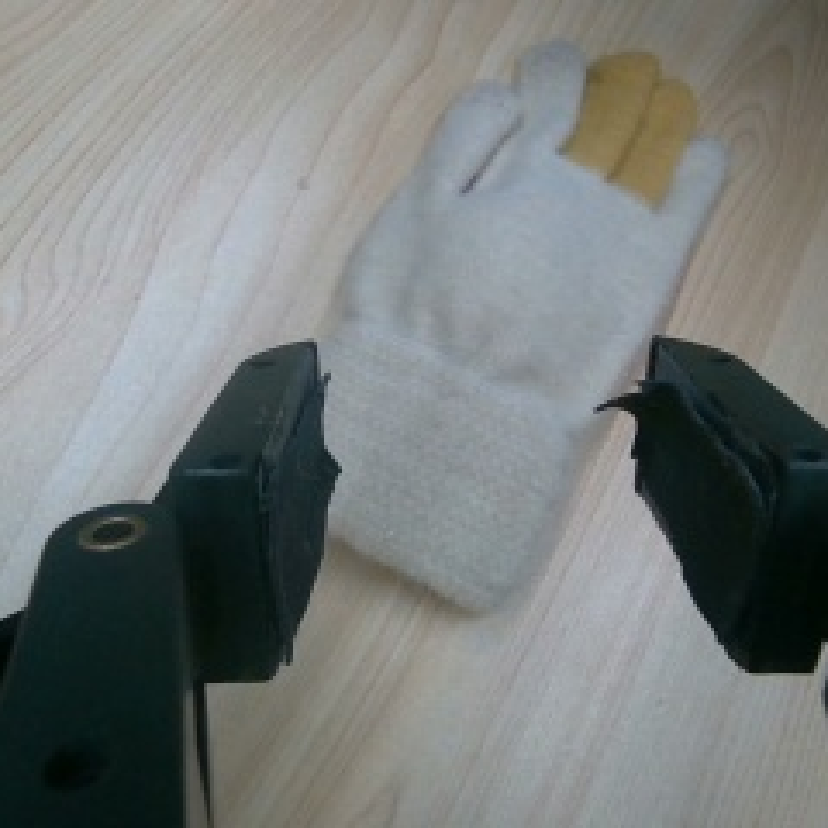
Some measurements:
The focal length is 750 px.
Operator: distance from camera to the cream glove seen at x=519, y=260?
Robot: Depth: 203 millimeters.
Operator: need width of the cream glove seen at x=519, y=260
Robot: About 82 millimeters, judging by the image.
